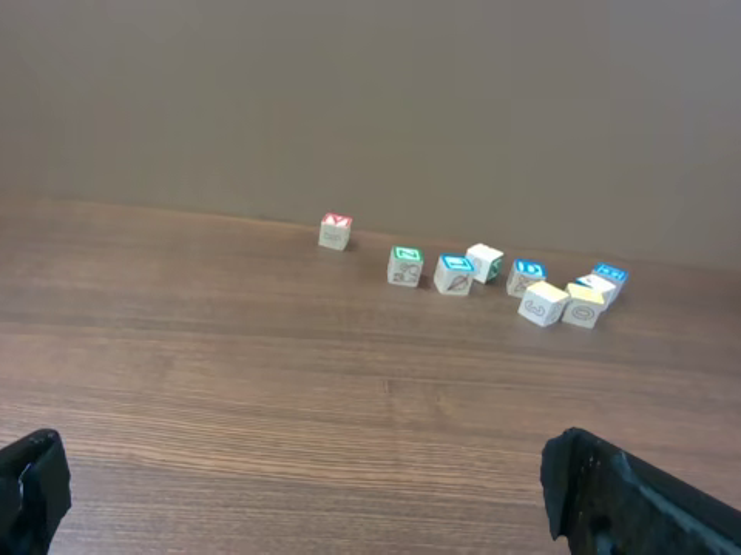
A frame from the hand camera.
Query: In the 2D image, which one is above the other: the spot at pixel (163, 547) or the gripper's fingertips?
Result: The gripper's fingertips.
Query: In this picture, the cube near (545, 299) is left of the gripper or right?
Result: Right.
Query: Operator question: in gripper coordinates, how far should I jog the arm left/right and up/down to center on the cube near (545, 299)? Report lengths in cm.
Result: 21.8 centimeters to the right; 15.4 centimeters down.
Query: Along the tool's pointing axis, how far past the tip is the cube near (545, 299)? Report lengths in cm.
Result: Around 34.6 centimeters.
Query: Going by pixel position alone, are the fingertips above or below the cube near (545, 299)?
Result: Below.
